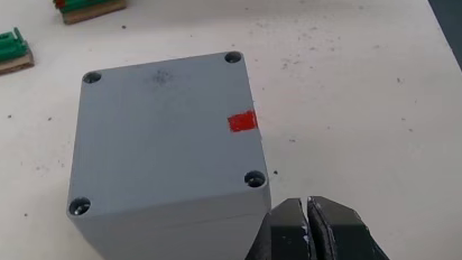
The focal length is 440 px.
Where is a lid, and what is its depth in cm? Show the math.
Position in the image: (164, 127)
Edges: (75, 146), (256, 120)
Size in pixels = √((256 − 75)² + (146 − 120)²) = 183 px
Real size ≈ 7.0 cm
Depth = focal length × real size / size in pixels = 440 × 7.0 / 183 = 16.8 cm
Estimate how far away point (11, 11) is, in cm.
31.2
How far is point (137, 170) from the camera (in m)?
0.161
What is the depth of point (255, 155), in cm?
16.2
